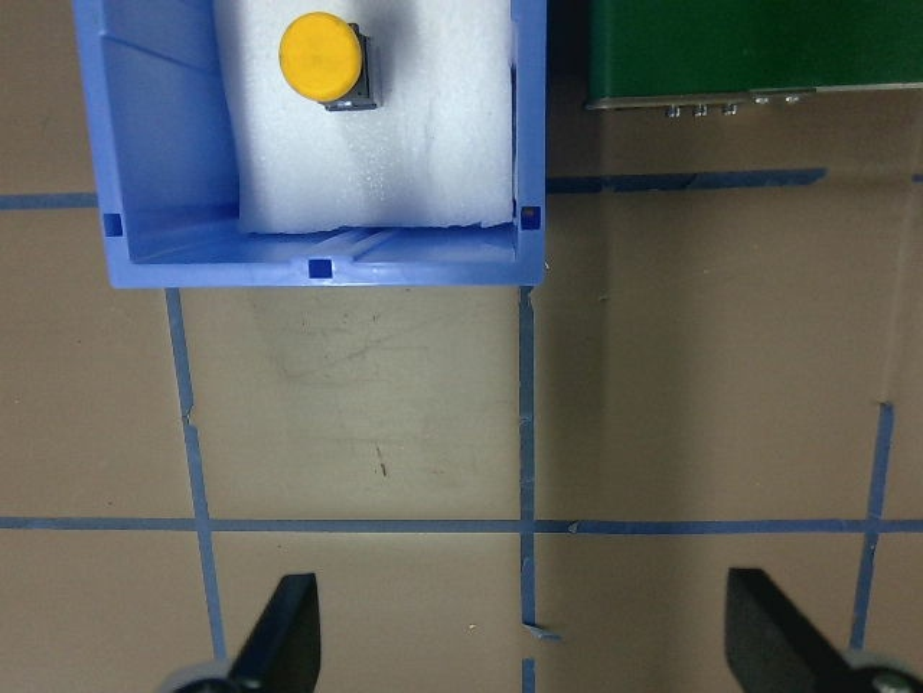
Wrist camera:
How much approach distance remains between the fingertips and the yellow button at <319, 51> (millimetres)? Answer: Roughly 168 millimetres ahead of the tips.
Work out how far left or right the yellow button at <319, 51> is from the claw. (Unit: millimetres) Answer: Roughly 81 millimetres to the left.
From the camera's perspective on the wrist, up or down to point at the yellow button at <319, 51>? Answer: Looks like up.
